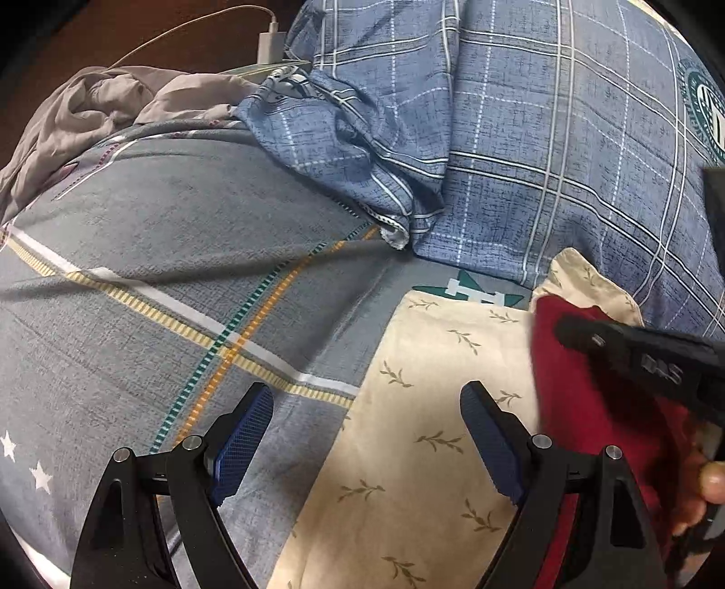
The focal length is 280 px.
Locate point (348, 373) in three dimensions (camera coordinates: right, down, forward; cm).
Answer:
(-1.1, 4.3, 18.5)

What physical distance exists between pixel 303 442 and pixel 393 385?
0.066m

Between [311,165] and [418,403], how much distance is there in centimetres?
18.0

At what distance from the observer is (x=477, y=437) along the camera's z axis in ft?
0.295

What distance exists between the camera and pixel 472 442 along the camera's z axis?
136mm

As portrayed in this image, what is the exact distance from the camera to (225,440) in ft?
0.235

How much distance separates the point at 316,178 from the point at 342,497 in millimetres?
211

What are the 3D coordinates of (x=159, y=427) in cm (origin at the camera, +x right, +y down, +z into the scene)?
(-10.2, 5.9, 10.2)

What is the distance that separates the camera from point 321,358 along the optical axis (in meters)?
0.193

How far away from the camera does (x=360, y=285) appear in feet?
0.743

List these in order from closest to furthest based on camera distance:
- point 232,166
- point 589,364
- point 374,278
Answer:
point 589,364 < point 232,166 < point 374,278

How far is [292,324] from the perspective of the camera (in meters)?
0.172

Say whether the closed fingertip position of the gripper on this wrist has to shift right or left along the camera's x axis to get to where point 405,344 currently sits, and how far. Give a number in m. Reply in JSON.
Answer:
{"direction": "right", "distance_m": 0.028}

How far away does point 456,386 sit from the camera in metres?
0.164

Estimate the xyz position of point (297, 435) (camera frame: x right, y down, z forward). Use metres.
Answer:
(-0.040, 0.076, 0.153)

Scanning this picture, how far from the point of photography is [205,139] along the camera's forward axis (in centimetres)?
15.9

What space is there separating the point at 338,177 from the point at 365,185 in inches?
1.15

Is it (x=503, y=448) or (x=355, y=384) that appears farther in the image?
(x=355, y=384)

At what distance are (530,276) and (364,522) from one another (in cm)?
25.9

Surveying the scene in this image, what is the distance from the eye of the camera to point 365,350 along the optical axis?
0.199m

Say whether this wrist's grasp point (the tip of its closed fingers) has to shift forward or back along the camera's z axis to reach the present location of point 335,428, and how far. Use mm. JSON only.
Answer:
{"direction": "forward", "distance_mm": 26}

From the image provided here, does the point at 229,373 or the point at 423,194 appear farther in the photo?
the point at 423,194

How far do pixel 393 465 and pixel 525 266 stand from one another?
0.748ft

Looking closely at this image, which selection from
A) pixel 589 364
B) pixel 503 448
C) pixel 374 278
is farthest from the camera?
pixel 374 278

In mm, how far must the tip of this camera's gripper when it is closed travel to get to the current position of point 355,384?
50

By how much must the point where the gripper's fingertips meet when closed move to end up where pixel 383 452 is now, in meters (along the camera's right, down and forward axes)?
(0.010, 0.045, 0.010)
